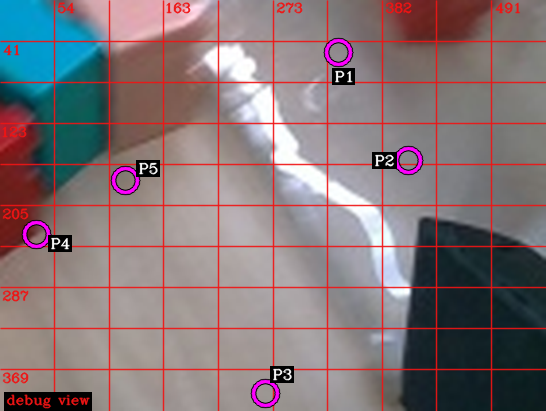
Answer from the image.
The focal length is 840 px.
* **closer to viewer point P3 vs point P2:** Point P3.
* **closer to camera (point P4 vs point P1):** Point P4.
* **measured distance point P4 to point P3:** 5.7 cm.
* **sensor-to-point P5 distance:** 18.4 cm.
